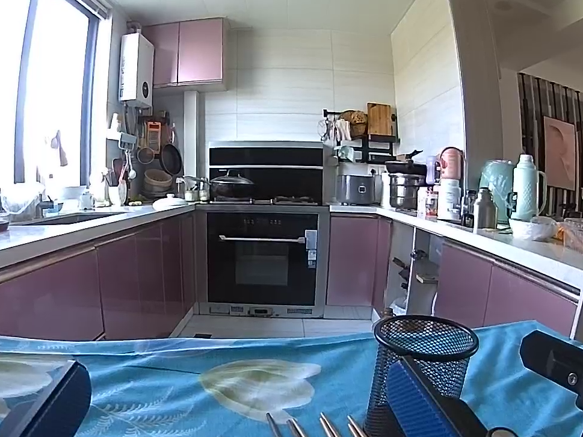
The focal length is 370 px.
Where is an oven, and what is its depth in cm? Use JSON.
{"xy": [265, 256], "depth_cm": 252.7}
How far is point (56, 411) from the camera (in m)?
0.09
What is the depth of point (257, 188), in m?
2.80
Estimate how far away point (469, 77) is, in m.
1.51
